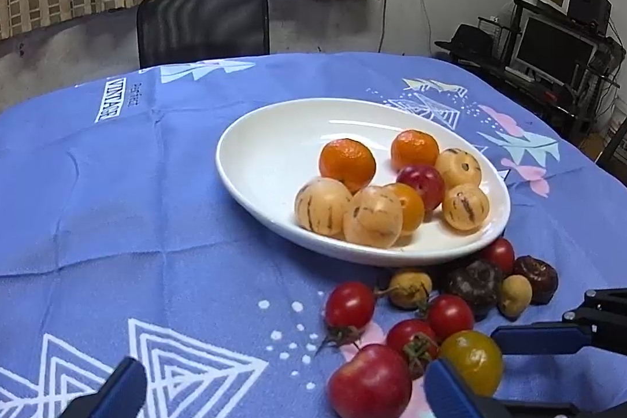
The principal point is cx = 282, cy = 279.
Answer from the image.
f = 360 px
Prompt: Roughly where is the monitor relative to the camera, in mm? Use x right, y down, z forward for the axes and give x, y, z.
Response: [1291, -1021, 1134]

